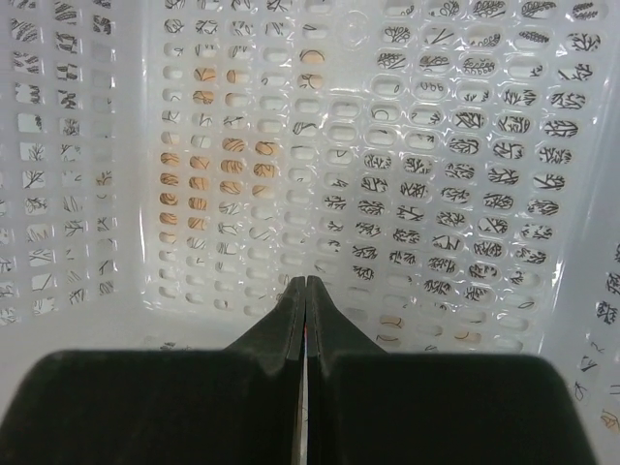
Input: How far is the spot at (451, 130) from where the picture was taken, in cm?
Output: The depth is 14.9 cm.
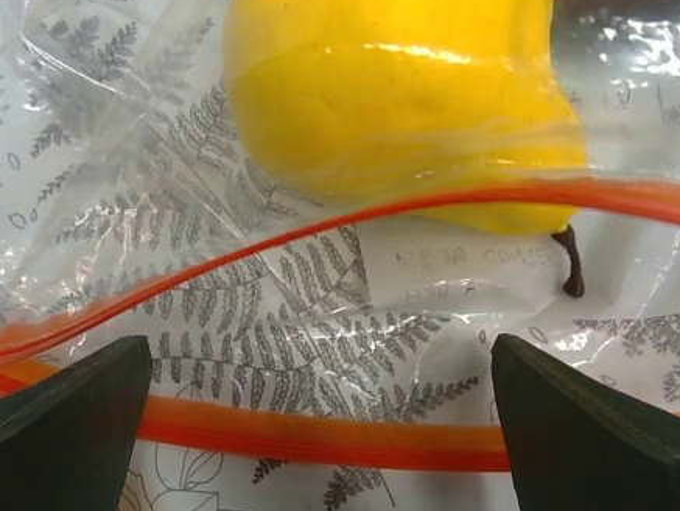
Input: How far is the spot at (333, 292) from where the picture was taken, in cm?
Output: The depth is 15.9 cm.
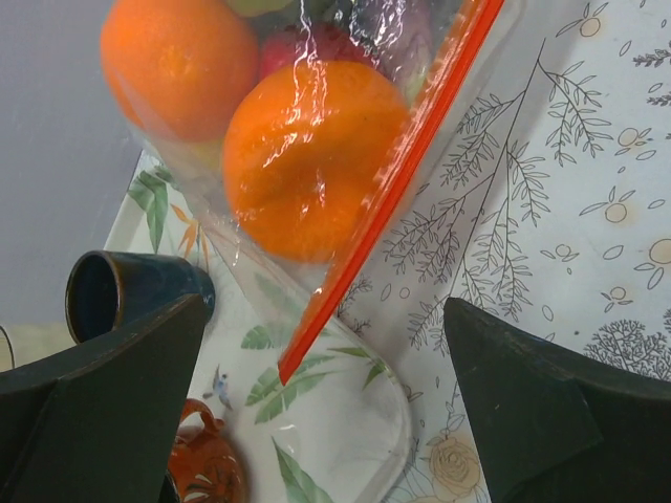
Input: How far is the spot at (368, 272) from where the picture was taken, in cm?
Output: The depth is 24.6 cm.
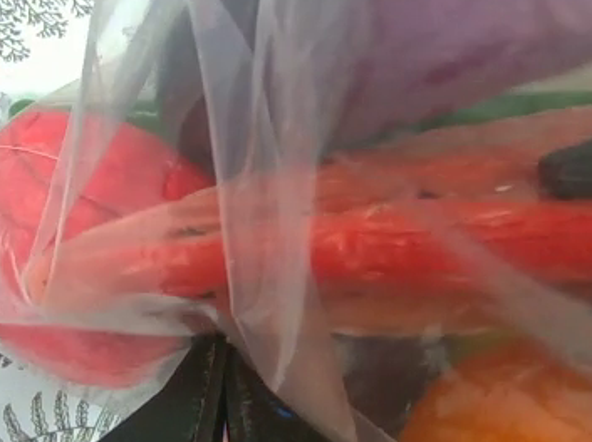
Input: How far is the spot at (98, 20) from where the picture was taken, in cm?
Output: The depth is 18.4 cm.
